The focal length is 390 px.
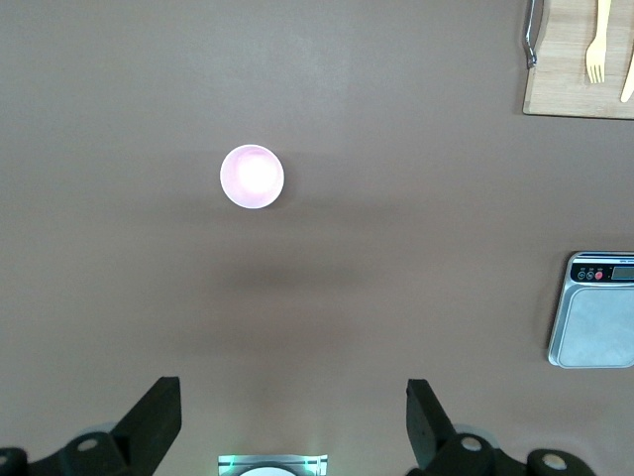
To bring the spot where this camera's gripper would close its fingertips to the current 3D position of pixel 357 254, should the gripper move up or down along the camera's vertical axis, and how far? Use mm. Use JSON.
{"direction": "up", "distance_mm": 44}

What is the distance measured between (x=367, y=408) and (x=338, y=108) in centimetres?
49.5

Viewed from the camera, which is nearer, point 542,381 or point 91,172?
point 91,172

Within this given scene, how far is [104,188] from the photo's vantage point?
531 millimetres

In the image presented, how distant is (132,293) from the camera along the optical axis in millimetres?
577

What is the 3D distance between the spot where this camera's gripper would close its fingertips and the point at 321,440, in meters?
0.592

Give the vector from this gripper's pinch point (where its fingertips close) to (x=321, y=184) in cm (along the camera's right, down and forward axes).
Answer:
(1.2, -14.4, 38.8)

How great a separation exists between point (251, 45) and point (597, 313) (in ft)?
2.177

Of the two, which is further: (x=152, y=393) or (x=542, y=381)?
(x=542, y=381)

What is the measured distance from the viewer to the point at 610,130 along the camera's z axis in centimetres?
55.9

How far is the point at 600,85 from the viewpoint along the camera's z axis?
530 millimetres

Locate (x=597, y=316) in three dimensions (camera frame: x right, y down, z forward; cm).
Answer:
(45.0, 12.1, 61.6)

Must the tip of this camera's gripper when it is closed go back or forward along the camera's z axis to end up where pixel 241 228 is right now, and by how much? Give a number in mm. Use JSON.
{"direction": "forward", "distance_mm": 397}

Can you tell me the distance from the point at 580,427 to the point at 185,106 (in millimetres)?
875

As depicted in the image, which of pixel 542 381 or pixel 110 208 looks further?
pixel 542 381

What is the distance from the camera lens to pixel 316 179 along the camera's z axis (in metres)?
0.550

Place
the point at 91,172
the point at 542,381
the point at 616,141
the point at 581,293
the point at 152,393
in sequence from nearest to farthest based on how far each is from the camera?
the point at 152,393
the point at 91,172
the point at 616,141
the point at 581,293
the point at 542,381

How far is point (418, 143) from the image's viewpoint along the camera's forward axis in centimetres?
54.4

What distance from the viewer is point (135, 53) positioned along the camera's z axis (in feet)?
1.596

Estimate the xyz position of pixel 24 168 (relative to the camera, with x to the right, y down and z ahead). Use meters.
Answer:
(-0.401, -0.101, 0.516)

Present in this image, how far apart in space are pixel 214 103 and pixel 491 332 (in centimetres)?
56.1

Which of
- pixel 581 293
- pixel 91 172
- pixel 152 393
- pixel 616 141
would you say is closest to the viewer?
pixel 152 393

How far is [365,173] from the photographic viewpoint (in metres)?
0.551

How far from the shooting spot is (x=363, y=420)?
0.673 meters

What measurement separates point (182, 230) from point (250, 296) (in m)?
0.140

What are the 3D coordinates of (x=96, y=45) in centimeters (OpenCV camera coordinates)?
(-28.3, -24.9, 48.1)

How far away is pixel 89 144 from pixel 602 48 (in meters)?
0.705
